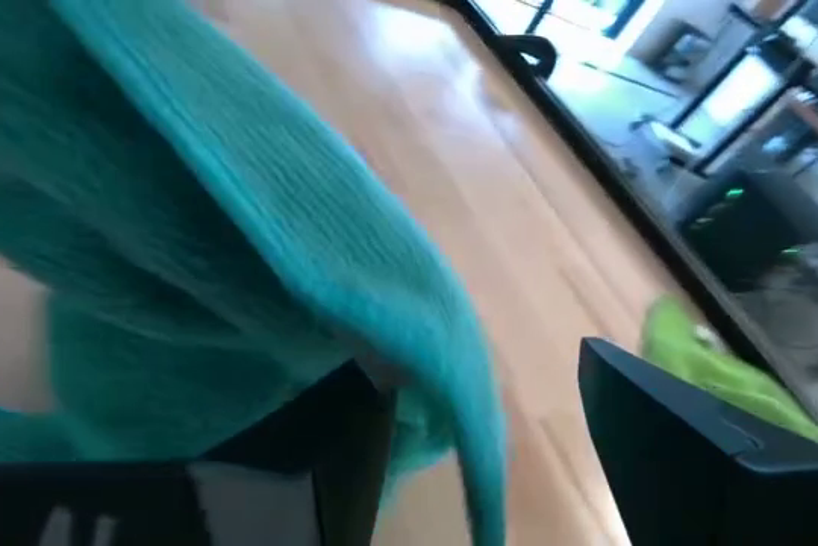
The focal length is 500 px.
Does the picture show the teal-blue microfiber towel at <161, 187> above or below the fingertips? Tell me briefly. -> In the picture, the teal-blue microfiber towel at <161, 187> is above the fingertips.
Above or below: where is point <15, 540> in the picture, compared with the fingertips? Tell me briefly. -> In the picture, point <15, 540> is below the fingertips.
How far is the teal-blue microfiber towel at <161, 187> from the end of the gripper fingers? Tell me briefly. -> Close to 72 millimetres.
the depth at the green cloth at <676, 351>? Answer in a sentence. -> The camera is 340 millimetres from the green cloth at <676, 351>.
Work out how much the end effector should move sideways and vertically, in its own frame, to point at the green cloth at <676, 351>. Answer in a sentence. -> The alignment correction needed for the green cloth at <676, 351> in gripper coordinates is 148 millimetres right and 113 millimetres down.
